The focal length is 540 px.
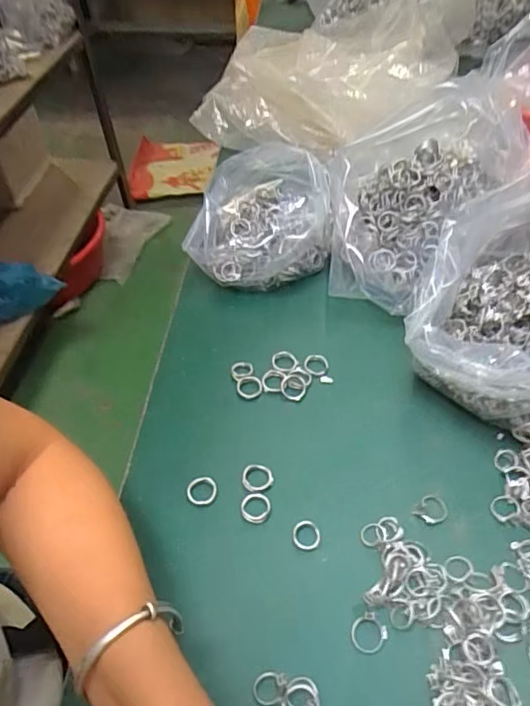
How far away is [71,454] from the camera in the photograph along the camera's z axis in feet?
1.101

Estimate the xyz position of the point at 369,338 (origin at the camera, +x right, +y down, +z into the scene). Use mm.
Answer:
(98, -13, 503)

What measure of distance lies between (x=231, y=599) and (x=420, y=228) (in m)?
0.376

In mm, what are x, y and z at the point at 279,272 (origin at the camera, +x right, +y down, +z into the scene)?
(15, -81, 547)

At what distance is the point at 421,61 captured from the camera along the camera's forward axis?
2.664ft

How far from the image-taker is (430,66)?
0.809 metres

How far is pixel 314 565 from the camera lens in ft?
1.203

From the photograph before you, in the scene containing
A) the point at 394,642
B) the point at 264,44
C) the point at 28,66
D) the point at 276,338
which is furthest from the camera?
the point at 28,66

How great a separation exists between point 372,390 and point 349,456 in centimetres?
7.2

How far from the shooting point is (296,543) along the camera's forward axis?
377mm

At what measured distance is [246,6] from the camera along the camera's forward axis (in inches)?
55.13

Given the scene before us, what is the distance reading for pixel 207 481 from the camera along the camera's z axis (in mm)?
409

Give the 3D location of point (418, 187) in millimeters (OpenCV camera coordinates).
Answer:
(153, -165, 541)

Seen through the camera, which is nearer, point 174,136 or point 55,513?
point 55,513

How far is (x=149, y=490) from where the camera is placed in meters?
0.406

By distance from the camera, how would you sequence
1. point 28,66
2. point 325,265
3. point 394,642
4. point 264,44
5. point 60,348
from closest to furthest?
point 394,642 → point 325,265 → point 264,44 → point 28,66 → point 60,348

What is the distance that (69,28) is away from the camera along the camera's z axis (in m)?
1.313

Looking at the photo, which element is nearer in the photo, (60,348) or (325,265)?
(325,265)

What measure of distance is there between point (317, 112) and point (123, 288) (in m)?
1.132

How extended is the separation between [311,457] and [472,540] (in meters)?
0.132

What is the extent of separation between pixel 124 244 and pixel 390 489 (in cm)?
160.6

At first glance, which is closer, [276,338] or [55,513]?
[55,513]

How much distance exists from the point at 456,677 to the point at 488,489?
0.143 m
